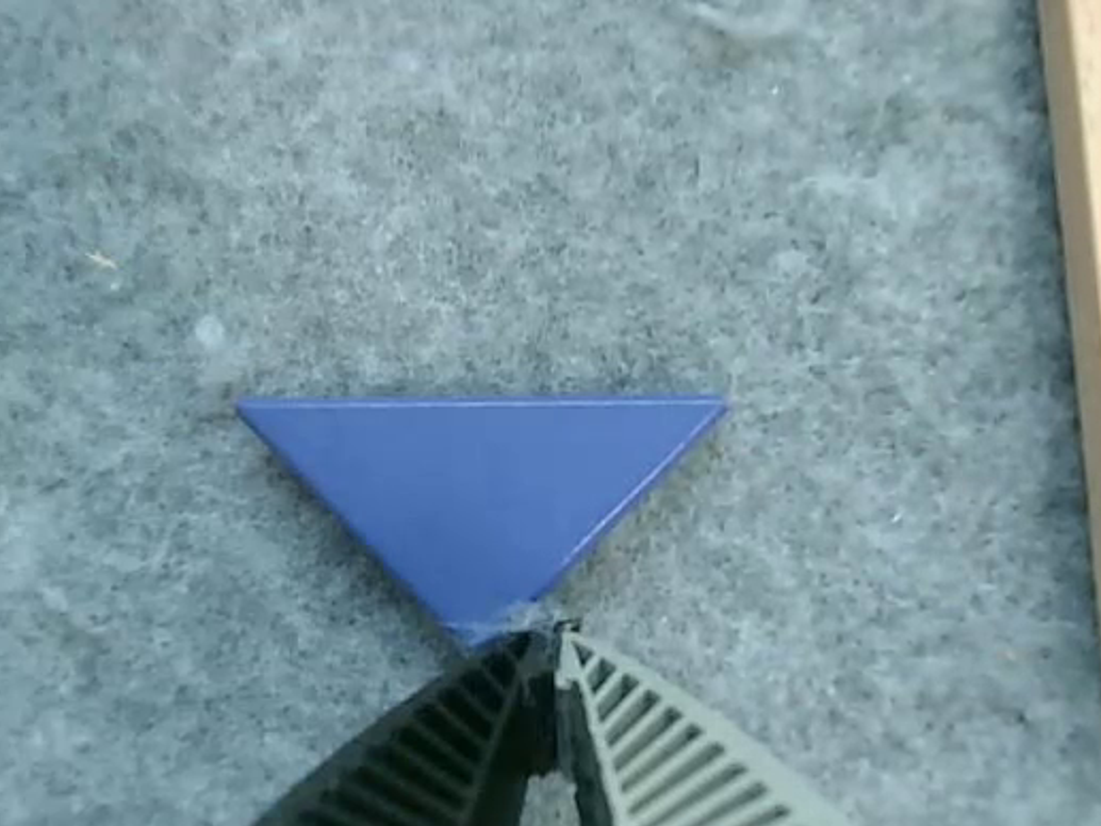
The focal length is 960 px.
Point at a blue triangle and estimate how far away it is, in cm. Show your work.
Location: (482, 499)
Endpoints: (481, 402), (482, 640)
Span in the image = √((482 − 481)² + (640 − 402)²) = 238 px
True span ≈ 3.0 cm
Distance from the camera = focal length × true span / span in the image = 960 × 3.0 / 238 = 12.1 cm
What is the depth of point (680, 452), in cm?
12.0
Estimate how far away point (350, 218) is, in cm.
13.0
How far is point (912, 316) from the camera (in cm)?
12.6
